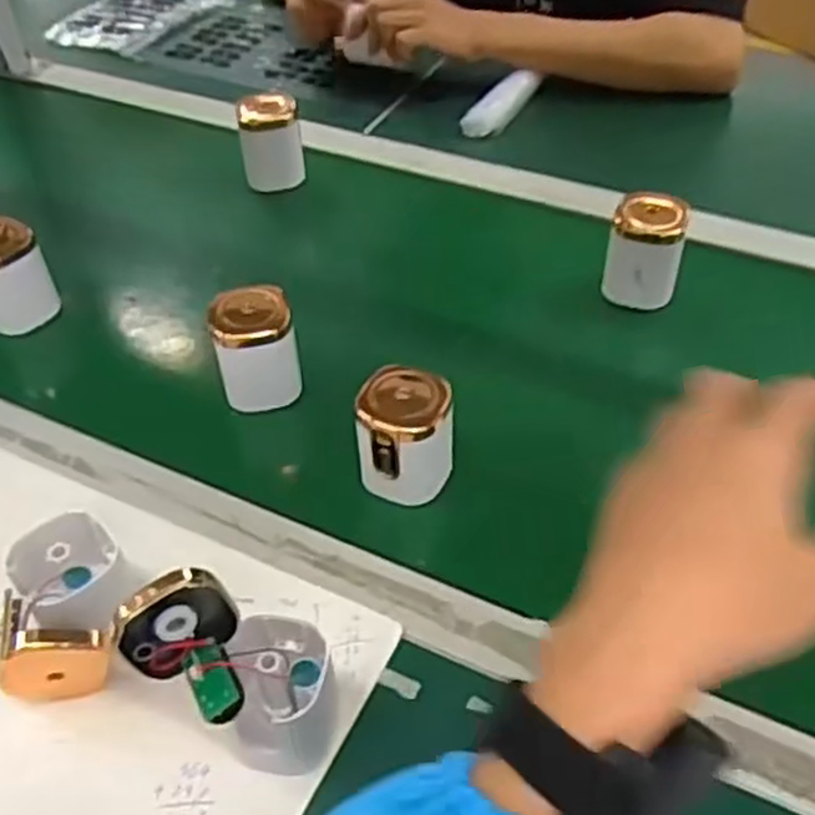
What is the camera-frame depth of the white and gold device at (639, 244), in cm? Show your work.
Edges: (655, 193), (633, 310)
Real size across the view ~ 9.4 cm
Size in the image = sqrt((655 - 633)**2 + (310 - 193)**2) = 119 px
Focal length ~ 870 px
Distance from the camera = focal length * real size / size in the image = 870 * 9.4 / 119 = 68.7 cm
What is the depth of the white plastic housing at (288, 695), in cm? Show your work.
Edges: (278, 615), (288, 775)
Real size across the view ~ 8.0 cm
Size in the image = sqrt((288 - 278)**2 + (775 - 615)**2) = 160 px
Distance from the camera = focal length * real size / size in the image = 870 * 8.0 / 160 = 43.5 cm
